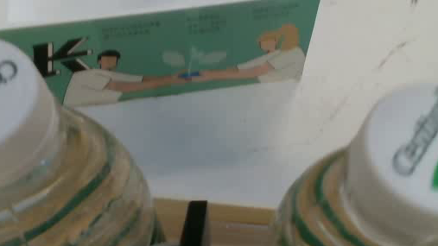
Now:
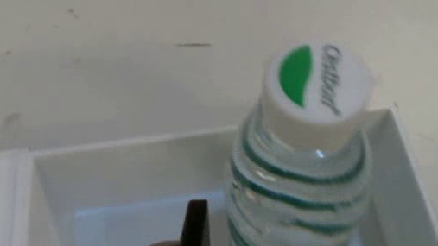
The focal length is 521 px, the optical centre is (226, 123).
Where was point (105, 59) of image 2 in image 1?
out of view
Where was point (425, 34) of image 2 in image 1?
out of view
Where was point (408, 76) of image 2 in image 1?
out of view
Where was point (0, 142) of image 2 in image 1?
out of view
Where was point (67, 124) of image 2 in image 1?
out of view
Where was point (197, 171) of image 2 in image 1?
out of view
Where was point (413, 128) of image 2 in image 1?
out of view
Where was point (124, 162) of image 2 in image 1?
out of view
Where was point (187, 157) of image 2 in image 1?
out of view
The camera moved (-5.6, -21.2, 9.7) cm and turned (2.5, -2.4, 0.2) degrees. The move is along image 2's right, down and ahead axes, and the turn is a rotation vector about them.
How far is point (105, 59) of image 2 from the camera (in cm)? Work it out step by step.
Same point in image 1: out of view, so can't triangulate
Depth by eye ≈ 40.0 cm
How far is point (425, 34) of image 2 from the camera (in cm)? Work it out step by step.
Same point in image 1: out of view, so can't triangulate
Depth by eye ≈ 40.2 cm
